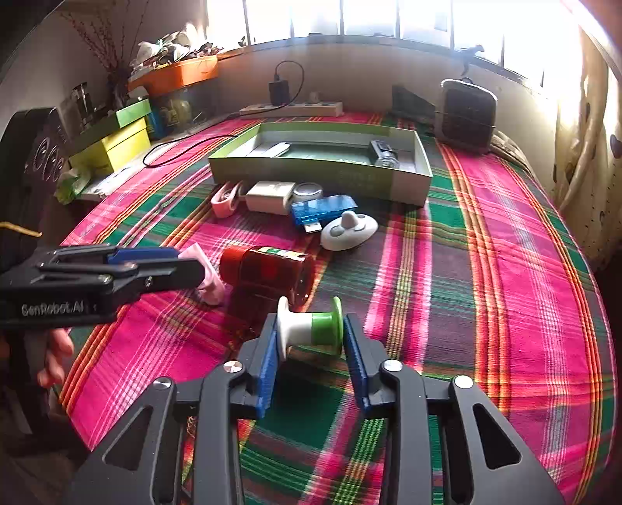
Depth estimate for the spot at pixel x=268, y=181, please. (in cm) roughly 22.1 centimetres
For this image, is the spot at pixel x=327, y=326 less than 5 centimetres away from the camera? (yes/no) no
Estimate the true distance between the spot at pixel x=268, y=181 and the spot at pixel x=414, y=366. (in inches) roughly 7.8 inches
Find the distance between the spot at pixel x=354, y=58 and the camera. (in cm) roughly 42.8 centimetres
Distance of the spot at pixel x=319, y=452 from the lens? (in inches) roughly 3.5 inches
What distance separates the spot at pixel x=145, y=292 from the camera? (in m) roughly 0.102 metres
